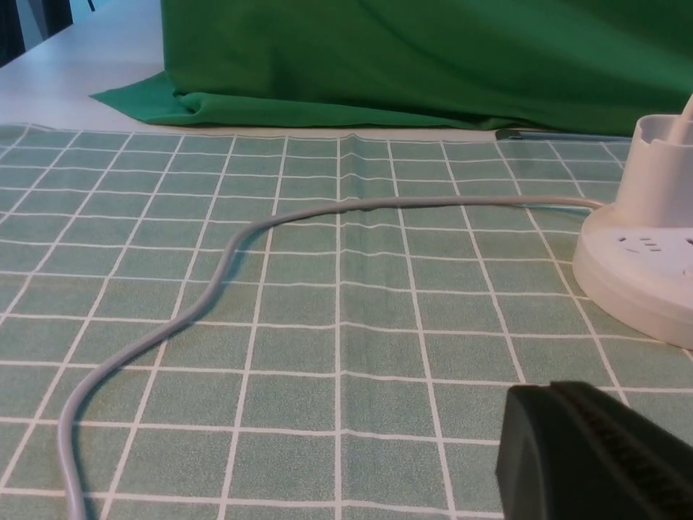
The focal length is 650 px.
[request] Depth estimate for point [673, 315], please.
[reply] I'd estimate 36.2 centimetres.
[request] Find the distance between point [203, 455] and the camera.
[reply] It's roughly 28.9 centimetres from the lens.
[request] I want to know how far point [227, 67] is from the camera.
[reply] About 61.5 centimetres.
